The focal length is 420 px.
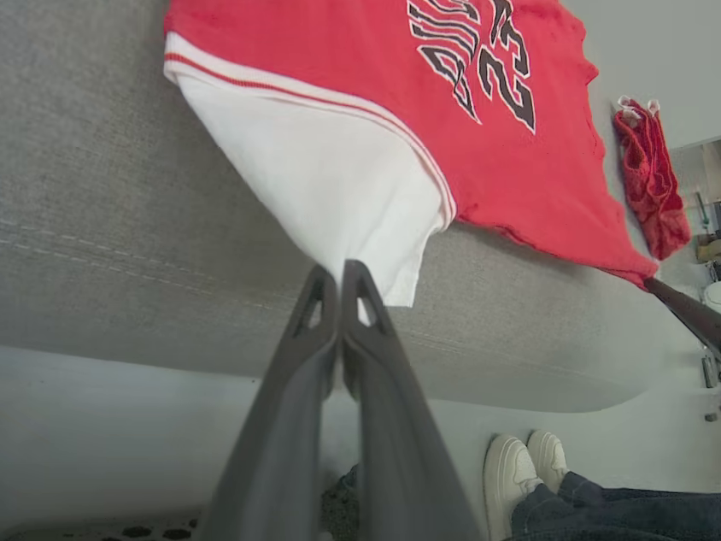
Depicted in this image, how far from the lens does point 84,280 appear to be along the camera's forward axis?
6.14 inches

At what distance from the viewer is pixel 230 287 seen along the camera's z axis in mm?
191

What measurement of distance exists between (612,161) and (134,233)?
0.532 meters

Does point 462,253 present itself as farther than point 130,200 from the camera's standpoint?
Yes

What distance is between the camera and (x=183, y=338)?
0.192 m

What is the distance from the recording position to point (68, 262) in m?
0.150

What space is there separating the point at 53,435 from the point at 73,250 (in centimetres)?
36.6

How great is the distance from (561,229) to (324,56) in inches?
9.31

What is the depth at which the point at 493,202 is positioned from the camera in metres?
0.285

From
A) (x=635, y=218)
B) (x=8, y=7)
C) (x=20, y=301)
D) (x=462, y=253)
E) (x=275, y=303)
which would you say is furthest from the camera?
(x=635, y=218)

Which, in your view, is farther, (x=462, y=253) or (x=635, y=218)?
(x=635, y=218)

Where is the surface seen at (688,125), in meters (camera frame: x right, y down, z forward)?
(0.848, -0.377, 1.099)

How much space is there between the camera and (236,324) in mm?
201

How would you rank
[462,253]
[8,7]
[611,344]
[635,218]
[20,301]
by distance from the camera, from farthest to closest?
[635,218] → [611,344] → [462,253] → [20,301] → [8,7]

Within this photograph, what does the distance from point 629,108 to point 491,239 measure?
372mm

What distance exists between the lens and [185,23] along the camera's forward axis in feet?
0.489

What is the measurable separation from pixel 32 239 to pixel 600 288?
0.485 m

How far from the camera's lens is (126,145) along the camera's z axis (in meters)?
0.152

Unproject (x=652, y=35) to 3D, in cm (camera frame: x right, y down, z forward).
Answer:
(63.0, -50.7, 89.8)

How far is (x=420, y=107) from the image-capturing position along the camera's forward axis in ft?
0.812

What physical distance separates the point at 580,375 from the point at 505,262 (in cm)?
19.7

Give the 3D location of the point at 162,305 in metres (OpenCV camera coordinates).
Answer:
(-0.087, 0.015, 0.177)
